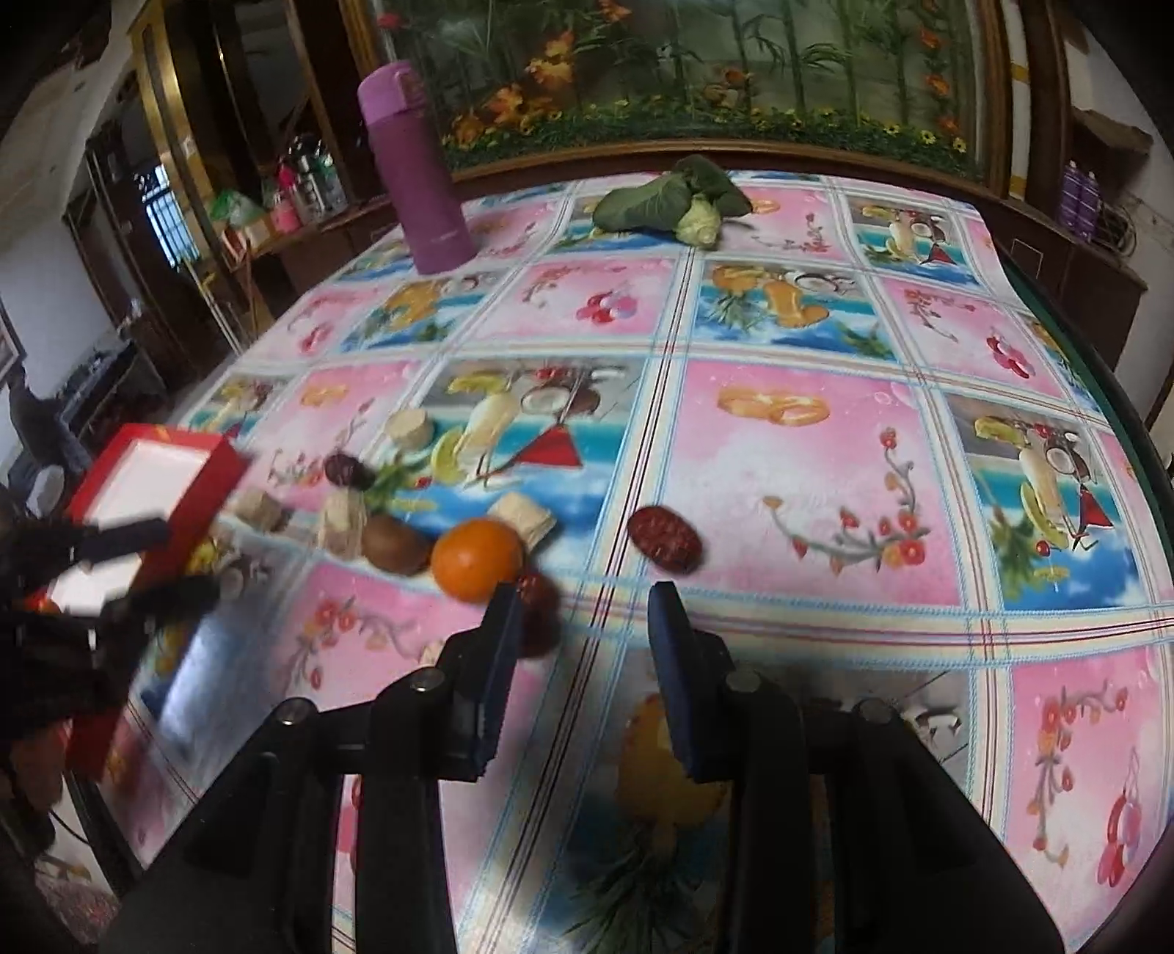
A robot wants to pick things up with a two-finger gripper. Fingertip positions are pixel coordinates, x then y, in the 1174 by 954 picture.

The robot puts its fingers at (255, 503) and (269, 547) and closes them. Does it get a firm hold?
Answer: Yes

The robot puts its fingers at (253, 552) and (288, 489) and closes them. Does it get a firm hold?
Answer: Yes

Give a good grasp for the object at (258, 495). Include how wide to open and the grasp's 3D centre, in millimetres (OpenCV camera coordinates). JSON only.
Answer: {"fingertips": [[252, 548], [278, 492]], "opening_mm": 38, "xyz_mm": [-171, 19, 201]}

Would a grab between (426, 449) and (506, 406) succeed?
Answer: No

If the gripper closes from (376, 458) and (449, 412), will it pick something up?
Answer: Yes

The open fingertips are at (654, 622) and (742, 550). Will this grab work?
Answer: No

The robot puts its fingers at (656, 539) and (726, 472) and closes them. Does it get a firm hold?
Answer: No

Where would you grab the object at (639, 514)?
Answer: [[618, 584], [702, 517]]

